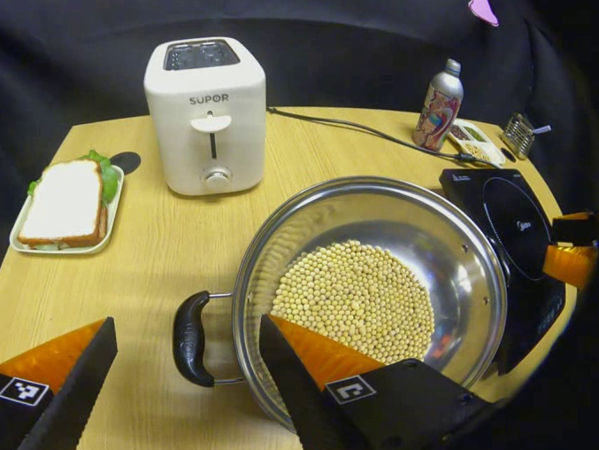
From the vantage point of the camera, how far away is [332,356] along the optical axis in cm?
11.1

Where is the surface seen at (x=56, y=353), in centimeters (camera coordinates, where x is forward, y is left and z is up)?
(7.2, 9.0, -6.5)

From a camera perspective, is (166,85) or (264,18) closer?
(166,85)

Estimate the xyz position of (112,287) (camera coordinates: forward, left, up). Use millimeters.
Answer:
(224, 174, -74)

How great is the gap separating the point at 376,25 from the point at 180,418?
0.793 m

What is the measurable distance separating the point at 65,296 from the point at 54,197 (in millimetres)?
133

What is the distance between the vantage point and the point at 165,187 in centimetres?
32.0

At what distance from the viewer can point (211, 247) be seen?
0.283m

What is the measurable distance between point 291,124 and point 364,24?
1.124 feet

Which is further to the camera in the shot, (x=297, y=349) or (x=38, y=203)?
(x=38, y=203)

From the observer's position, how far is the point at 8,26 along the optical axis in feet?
0.553

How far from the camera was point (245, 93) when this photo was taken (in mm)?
230

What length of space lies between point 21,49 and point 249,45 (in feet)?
1.511

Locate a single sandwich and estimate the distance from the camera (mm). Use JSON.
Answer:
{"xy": [66, 205], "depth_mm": 227}

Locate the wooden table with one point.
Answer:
(159, 430)

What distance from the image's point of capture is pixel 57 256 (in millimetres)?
222

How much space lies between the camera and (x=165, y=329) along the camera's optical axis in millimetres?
217

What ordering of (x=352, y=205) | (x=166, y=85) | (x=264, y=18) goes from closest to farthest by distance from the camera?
(x=166, y=85) < (x=352, y=205) < (x=264, y=18)

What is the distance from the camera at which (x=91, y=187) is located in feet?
0.821
